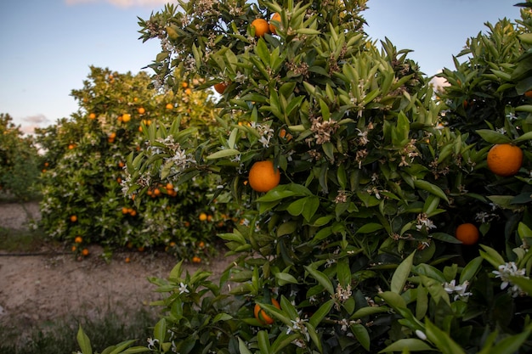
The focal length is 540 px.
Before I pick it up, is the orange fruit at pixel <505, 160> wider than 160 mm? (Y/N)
N
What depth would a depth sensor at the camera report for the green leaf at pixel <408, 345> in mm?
867 mm
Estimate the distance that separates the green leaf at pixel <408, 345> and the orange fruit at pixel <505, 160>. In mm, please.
496 mm
